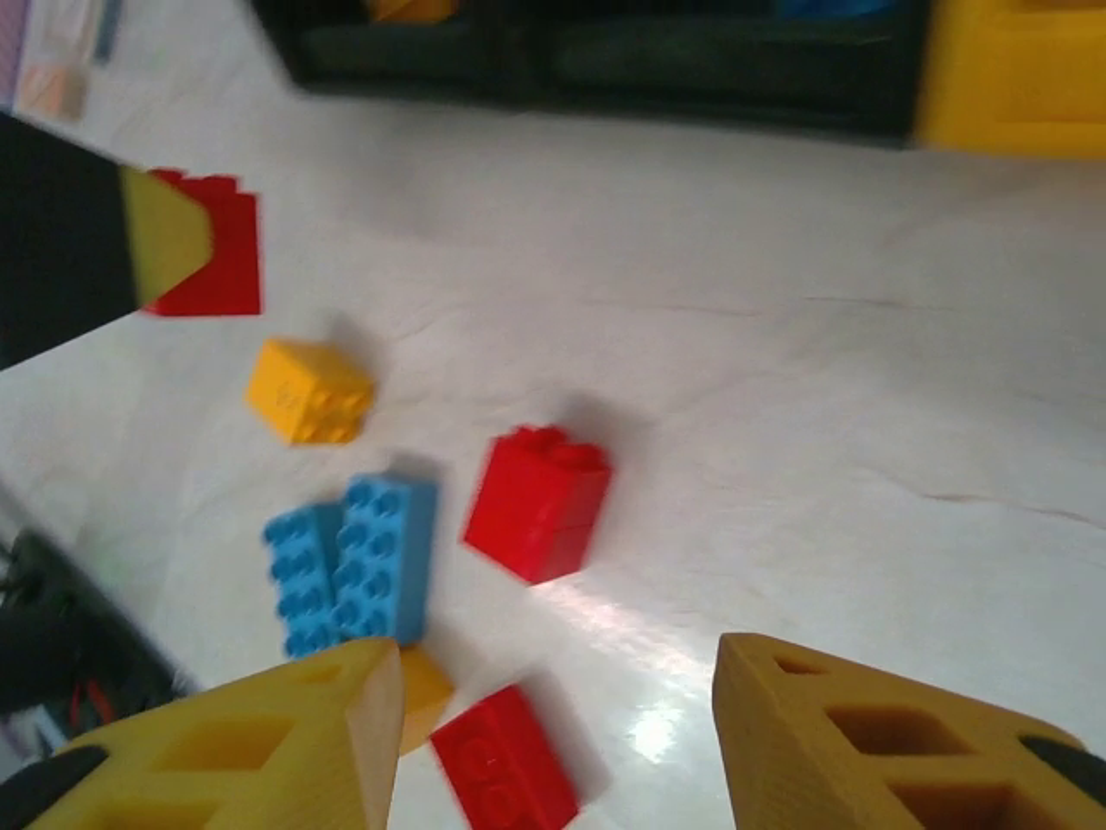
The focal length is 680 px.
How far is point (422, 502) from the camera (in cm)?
26.5
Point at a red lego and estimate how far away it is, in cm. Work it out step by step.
Location: (543, 488)
Edges: (515, 572), (561, 431)
Apparent size = sqrt((561 - 515)^2 + (572 - 431)^2) = 148 px
Actual size: about 4.9 cm
Distance from the camera = focal length * actual size / apparent size = 680 * 4.9 / 148 = 22.5 cm
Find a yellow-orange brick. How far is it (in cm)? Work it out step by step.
Location: (308, 389)
Edges: (255, 374), (365, 413)
Apparent size = sqrt((365 - 255)^2 + (413 - 374)^2) = 117 px
Actual size: about 4.9 cm
Distance from the camera = focal length * actual size / apparent size = 680 * 4.9 / 117 = 28.5 cm
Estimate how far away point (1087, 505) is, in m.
0.162
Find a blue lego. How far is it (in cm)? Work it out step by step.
Location: (382, 578)
Edges: (341, 554), (429, 563)
Apparent size = sqrt((429 - 341)^2 + (563 - 554)^2) = 88 px
Actual size: about 3.7 cm
Distance from the camera = focal length * actual size / apparent size = 680 * 3.7 / 88 = 28.6 cm
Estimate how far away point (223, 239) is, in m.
0.209
